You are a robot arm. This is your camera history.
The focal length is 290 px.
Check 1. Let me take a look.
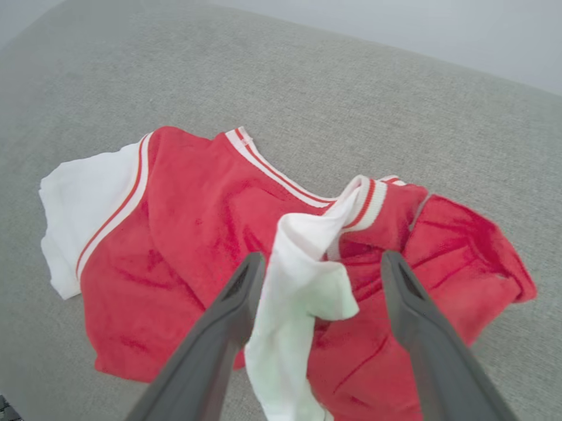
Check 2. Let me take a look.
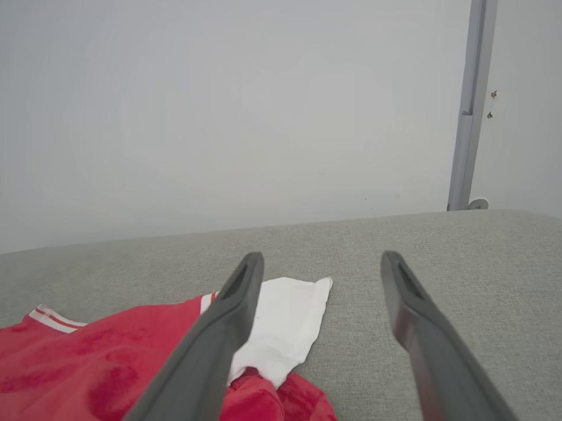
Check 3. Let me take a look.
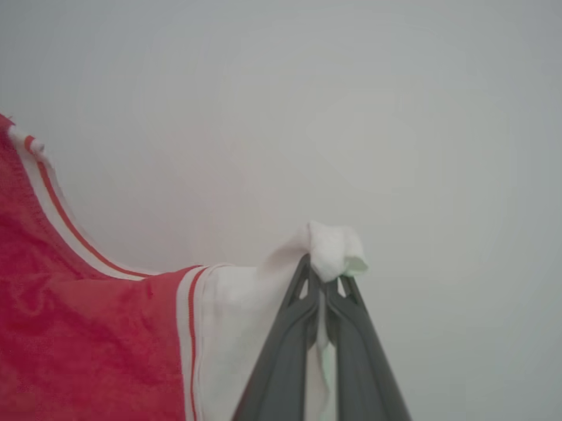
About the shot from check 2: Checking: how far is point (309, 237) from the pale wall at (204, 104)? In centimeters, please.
31.4 centimetres

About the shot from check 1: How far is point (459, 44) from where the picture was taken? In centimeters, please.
40.0 centimetres

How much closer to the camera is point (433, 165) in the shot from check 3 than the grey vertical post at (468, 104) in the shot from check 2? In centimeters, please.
22.5 centimetres

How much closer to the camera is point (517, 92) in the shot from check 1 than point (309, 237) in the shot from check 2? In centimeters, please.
14.5 centimetres

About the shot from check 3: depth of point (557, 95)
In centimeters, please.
25.7 centimetres

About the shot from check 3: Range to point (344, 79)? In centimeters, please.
30.7 centimetres

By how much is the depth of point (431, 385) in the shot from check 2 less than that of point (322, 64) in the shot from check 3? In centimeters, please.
24.8 centimetres

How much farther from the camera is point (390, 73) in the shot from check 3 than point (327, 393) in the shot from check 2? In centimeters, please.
7.5 centimetres

